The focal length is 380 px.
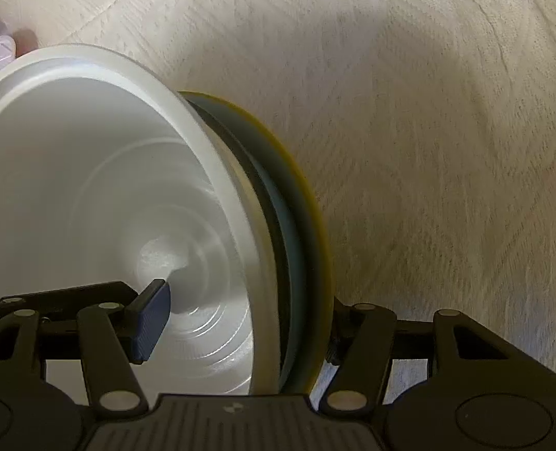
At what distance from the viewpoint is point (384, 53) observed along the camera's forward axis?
169 mm

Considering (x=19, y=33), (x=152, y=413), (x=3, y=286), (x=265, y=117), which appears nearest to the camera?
(x=152, y=413)

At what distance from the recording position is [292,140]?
7.56 inches

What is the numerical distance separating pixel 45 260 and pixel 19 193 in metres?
0.031

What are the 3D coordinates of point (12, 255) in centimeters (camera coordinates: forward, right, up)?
(12.7, -10.5, -1.4)

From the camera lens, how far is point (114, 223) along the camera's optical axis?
145mm

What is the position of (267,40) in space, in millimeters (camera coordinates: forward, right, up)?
(204, -4, 106)

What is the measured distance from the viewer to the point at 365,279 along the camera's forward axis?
0.169m

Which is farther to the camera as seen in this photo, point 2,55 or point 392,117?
point 2,55

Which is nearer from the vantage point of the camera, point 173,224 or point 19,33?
point 173,224

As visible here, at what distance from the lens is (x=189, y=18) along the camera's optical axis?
23.7 centimetres

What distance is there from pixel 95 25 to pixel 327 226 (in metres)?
0.294

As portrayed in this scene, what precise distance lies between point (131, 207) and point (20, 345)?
3.37 inches

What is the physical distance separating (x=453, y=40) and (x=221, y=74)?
13.5cm

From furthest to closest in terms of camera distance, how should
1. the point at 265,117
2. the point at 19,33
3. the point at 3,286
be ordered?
1. the point at 19,33
2. the point at 265,117
3. the point at 3,286

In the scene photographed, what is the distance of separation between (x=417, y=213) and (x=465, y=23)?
93 millimetres

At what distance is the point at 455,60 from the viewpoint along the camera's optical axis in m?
0.151

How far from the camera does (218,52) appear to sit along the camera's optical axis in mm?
222

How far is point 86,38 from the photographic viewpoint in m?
0.304

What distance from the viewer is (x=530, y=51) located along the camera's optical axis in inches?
5.16

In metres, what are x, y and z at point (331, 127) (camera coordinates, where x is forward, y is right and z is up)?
(0.182, 0.027, 0.047)

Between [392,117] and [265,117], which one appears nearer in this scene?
[392,117]

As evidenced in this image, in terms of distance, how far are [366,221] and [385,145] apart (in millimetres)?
35
